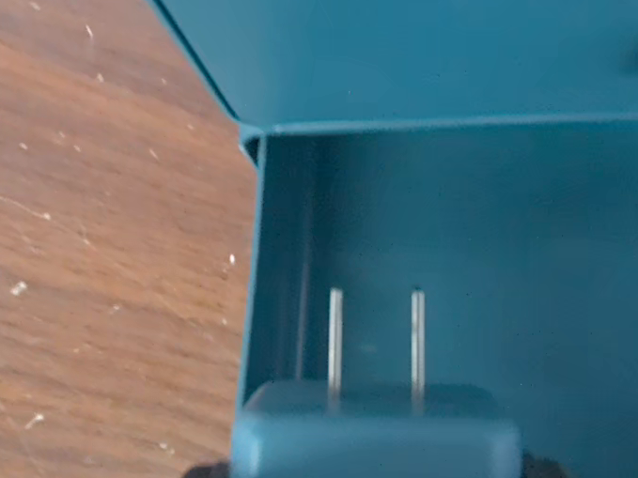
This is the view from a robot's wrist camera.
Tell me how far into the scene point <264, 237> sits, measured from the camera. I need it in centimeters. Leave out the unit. 16.4
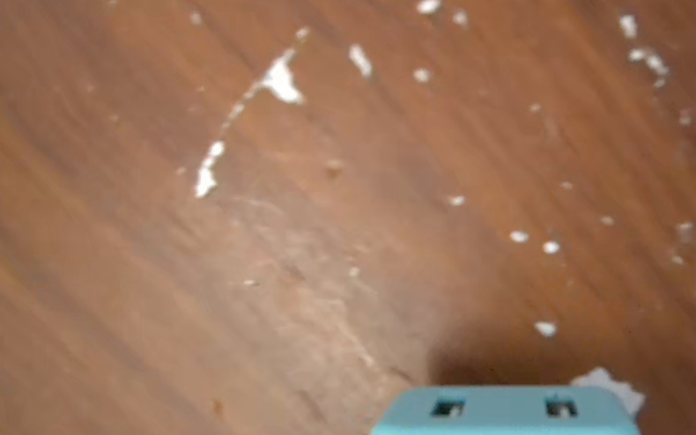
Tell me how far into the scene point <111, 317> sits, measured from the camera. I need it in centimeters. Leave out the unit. 13.3
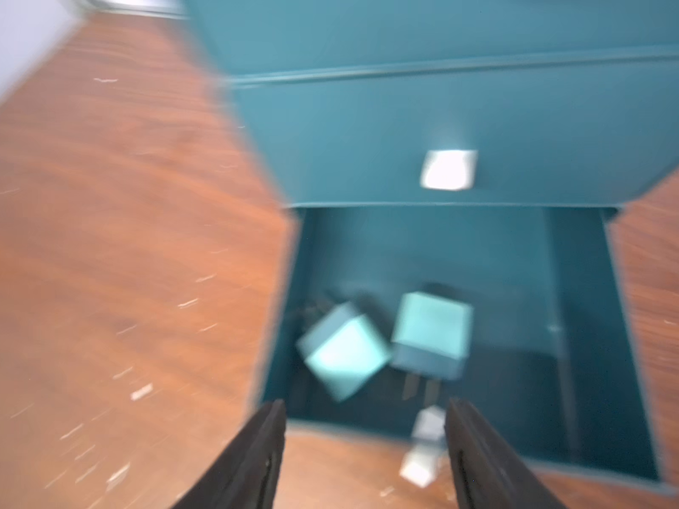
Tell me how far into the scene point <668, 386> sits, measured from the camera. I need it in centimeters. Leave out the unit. 17.5
